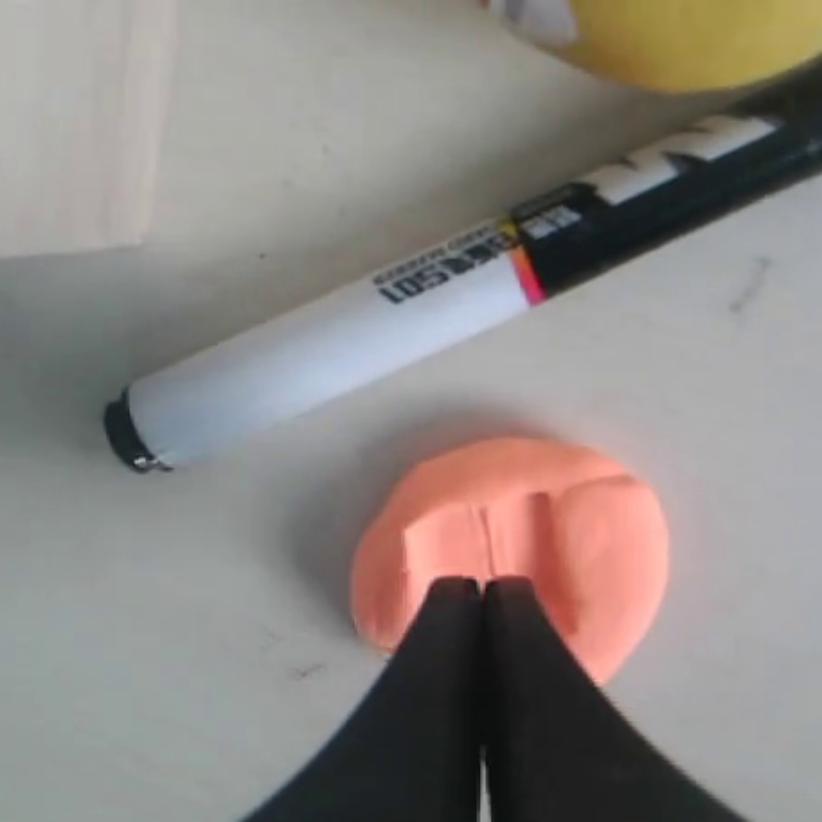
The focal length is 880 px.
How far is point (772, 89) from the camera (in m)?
0.13
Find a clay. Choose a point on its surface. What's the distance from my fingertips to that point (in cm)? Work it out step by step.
Where the fingertips would meet: pixel (485, 645), depth ≈ 12.0 cm
Clay: pixel (576, 531), depth ≈ 14.2 cm
Ahead = object depth − fingertip depth = 14.2 − 12.0 = 2.2 cm
Right of the fingertips ≈ 1.5 cm
Down from the fingertips ≈ -1.2 cm
Distance = √(ahead² + right² + down²) = √(2.2² + 1.5² + (-1.2)²) = 2.9 cm
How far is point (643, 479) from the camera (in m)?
0.15
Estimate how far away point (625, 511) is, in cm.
14.3
